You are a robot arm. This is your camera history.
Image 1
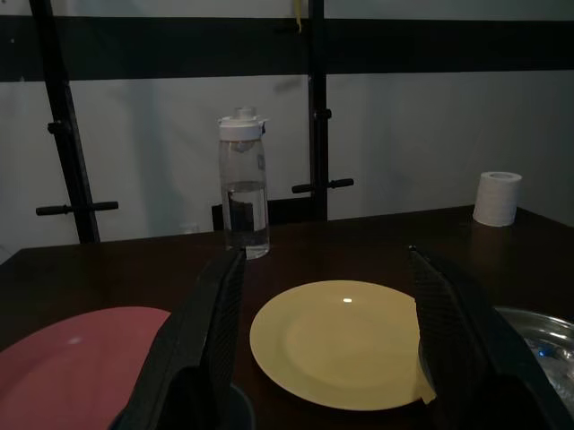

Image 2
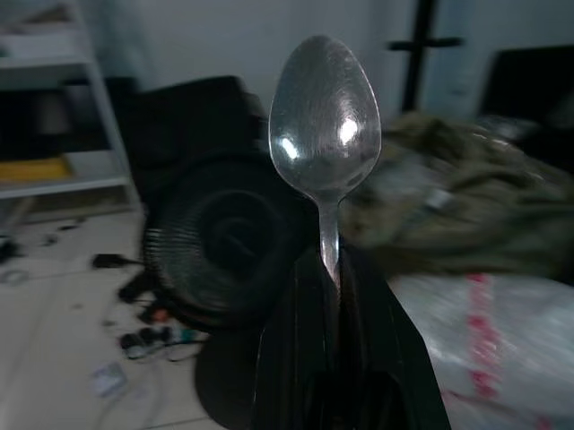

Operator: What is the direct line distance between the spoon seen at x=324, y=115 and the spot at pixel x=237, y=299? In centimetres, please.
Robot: 56.3 cm
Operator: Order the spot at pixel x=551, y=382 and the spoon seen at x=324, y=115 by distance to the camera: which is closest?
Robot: the spoon seen at x=324, y=115
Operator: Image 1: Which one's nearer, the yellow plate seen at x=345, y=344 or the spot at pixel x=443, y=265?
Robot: the spot at pixel x=443, y=265
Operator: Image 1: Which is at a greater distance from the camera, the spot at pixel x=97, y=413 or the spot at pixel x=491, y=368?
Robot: the spot at pixel x=97, y=413
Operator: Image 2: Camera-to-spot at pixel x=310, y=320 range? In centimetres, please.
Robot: 7.4 cm
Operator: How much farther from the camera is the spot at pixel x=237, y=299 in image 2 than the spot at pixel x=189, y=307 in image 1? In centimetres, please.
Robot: 56.2 cm
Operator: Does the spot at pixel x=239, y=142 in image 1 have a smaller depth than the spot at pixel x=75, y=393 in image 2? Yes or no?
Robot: yes
